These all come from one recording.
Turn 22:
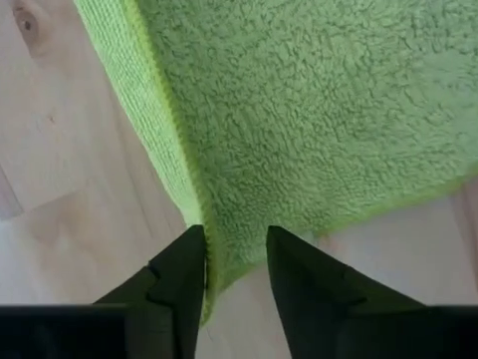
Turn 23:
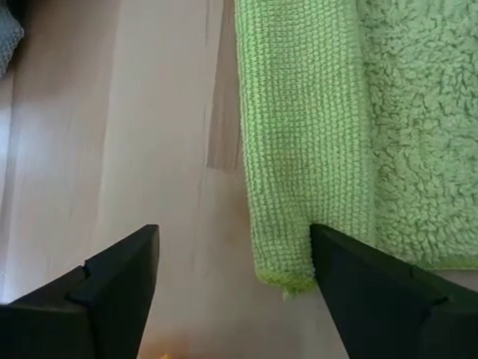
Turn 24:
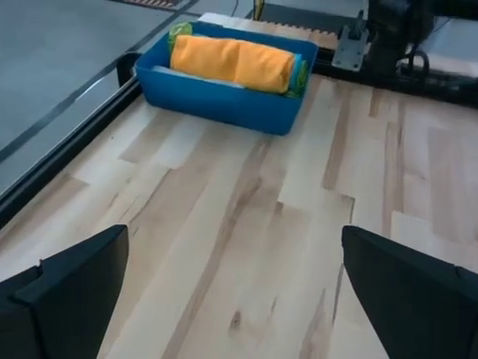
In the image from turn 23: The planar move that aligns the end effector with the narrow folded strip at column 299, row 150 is 0.8 inches right and 1.2 inches up.
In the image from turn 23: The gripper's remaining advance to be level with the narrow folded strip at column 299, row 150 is 0.2 inches.
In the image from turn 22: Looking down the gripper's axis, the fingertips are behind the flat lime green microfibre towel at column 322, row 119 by 0.8 inches.
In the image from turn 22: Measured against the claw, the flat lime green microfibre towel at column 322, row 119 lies right.
